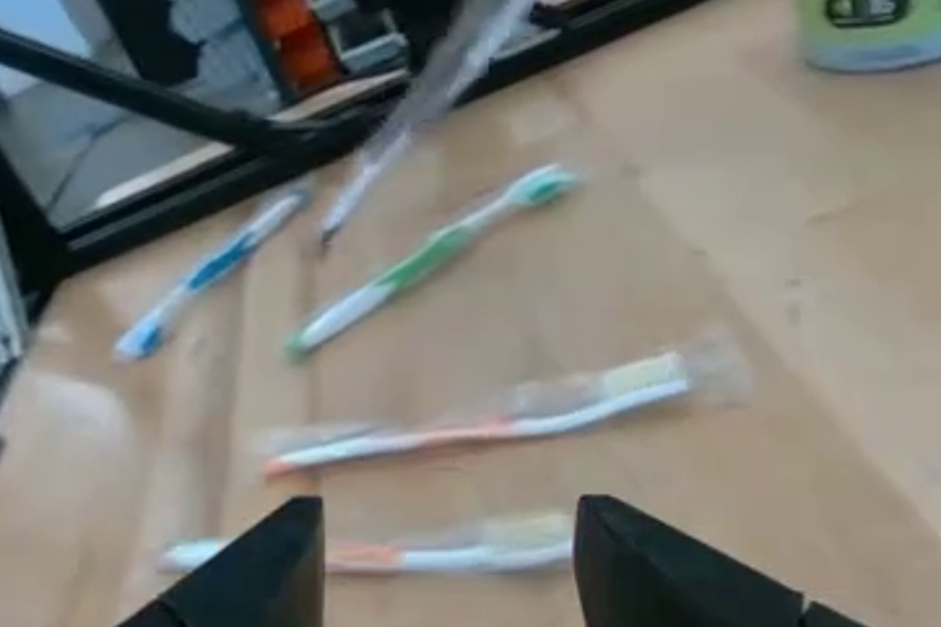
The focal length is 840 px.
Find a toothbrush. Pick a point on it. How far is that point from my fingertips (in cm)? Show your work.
Where the fingertips would meet: pixel (449, 525), depth ≈ 10.9 cm
Toothbrush: pixel (547, 183), depth ≈ 46.4 cm
Ahead = object depth − fingertip depth = 46.4 − 10.9 = 35.5 cm
Right of the fingertips ≈ 8.9 cm
Down from the fingertips ≈ -12.8 cm
Distance = √(ahead² + right² + down²) = √(35.5² + 8.9² + (-12.8)²) = 38.8 cm
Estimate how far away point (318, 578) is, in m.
0.096
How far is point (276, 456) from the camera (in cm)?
38.8
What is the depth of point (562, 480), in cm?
30.7
